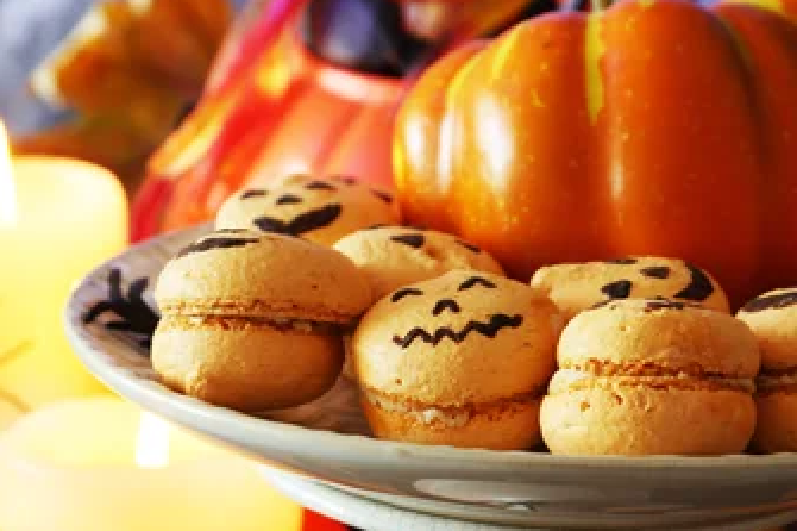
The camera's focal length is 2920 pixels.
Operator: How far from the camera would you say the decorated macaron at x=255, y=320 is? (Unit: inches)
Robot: approx. 22.2 in
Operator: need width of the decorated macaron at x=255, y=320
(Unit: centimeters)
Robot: approx. 4.3 cm
